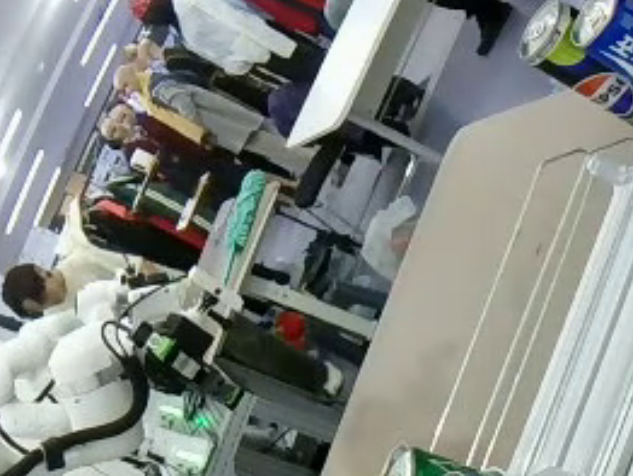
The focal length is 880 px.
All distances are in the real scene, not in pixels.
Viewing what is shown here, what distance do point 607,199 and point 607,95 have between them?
0.347 ft

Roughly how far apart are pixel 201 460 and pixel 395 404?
1708 millimetres

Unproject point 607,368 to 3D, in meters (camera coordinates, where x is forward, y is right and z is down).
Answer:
(0.604, 0.209, 0.091)

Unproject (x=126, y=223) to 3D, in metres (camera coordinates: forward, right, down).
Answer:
(3.579, -0.781, -0.073)

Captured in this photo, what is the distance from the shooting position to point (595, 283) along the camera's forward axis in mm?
669

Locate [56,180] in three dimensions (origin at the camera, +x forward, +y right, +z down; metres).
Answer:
(5.394, -1.633, -0.397)

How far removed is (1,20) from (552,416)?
4.661 meters

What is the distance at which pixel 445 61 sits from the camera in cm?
428.3

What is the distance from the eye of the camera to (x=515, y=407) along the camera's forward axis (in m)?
0.718

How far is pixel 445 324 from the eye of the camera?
936 mm

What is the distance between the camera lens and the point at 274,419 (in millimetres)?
2641

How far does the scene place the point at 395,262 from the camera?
234.7 centimetres

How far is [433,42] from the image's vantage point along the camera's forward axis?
4377 millimetres

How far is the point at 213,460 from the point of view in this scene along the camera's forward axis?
249.6cm

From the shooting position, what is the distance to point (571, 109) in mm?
865
